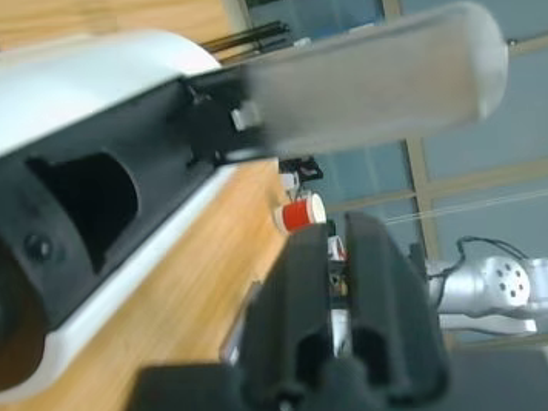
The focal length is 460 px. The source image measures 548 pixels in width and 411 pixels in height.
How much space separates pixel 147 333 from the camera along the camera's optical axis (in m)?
0.506

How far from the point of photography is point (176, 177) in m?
0.200

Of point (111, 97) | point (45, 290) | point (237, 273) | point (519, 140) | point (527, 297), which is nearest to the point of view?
point (45, 290)

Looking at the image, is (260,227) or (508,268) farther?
(260,227)

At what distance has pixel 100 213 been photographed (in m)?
0.159

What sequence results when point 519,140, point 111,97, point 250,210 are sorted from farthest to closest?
1. point 519,140
2. point 250,210
3. point 111,97

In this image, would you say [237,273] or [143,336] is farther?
[237,273]

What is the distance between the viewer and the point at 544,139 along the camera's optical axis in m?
2.443

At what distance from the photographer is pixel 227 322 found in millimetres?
683

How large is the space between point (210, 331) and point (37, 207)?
1.719ft

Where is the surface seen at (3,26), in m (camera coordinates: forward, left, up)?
(0.425, 0.222, 0.146)

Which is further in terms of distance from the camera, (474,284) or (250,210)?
(250,210)

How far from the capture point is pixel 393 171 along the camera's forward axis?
2743 mm

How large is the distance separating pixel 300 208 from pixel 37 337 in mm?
821

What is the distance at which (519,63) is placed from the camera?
7.652 feet

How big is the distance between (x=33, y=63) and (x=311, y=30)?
252.8 centimetres

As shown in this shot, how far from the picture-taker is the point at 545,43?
7.438 ft

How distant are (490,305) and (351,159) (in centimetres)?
233.7

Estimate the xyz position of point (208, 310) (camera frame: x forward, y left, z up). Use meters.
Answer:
(0.640, 0.092, -0.147)

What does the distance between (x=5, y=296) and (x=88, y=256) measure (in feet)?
0.082

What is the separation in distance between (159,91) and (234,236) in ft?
1.876

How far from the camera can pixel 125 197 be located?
6.72 inches

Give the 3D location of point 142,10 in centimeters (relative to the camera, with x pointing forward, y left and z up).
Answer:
(64.3, 16.5, 24.7)
